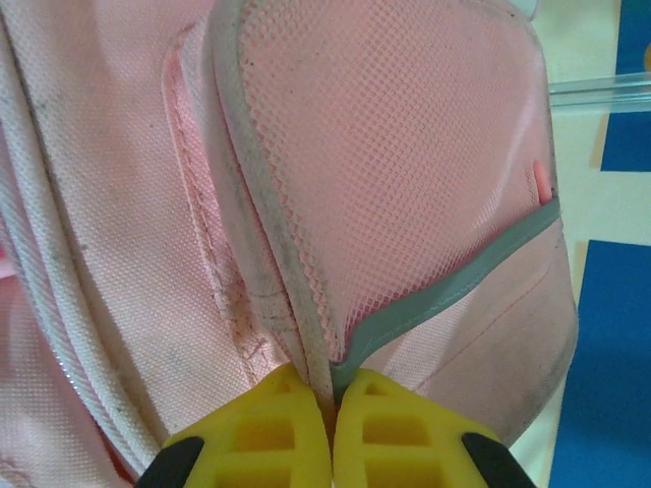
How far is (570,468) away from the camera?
535 millimetres

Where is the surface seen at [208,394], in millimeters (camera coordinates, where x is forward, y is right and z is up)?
(97, -29, -37)

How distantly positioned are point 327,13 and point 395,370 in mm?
90

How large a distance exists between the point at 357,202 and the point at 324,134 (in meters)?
0.018

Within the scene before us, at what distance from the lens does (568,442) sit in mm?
543

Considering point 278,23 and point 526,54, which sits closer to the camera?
point 278,23

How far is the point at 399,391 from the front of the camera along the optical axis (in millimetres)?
79

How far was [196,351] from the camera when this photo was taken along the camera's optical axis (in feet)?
0.311

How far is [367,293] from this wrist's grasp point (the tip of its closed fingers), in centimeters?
2.5

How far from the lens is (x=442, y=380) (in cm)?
12.5

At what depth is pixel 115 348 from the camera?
85 millimetres

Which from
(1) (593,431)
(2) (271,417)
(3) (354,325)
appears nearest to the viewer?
(2) (271,417)

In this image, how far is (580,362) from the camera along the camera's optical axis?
560 millimetres

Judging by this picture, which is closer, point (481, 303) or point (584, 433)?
point (481, 303)

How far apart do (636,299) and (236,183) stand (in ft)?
2.141

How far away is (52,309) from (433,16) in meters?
0.130

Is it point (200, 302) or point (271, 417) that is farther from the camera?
point (200, 302)

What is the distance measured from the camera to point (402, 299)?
0.352 feet

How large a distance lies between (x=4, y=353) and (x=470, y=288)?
0.425 ft

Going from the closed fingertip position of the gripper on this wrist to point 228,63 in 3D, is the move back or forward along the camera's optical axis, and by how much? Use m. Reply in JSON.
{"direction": "back", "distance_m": 0.021}

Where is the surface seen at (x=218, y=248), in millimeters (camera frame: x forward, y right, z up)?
(94, -25, -1)

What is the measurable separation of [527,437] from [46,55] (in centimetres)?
67.8

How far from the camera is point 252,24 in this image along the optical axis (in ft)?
0.248

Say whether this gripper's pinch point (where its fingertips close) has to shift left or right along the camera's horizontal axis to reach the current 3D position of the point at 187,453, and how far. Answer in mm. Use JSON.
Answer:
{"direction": "left", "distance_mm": 22}

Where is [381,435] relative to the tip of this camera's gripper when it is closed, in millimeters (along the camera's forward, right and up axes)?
(-21, 9, 0)

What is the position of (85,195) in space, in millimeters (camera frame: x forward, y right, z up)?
(78, -47, 9)

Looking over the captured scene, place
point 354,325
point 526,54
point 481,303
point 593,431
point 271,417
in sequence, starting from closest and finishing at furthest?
point 271,417 < point 354,325 < point 481,303 < point 526,54 < point 593,431
